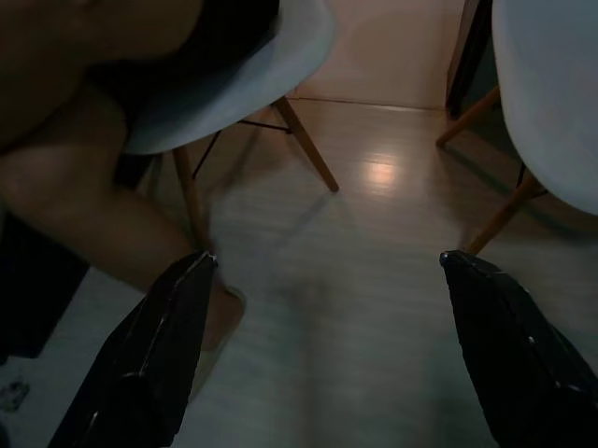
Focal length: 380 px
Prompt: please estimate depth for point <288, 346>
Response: 32.1 inches or so.

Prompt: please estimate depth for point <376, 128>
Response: 41.0 inches or so.

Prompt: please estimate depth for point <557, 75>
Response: 20.4 inches or so.

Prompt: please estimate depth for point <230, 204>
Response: 38.6 inches or so.

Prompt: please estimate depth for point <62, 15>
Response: 10.5 inches or so.

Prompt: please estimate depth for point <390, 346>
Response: 31.3 inches or so.

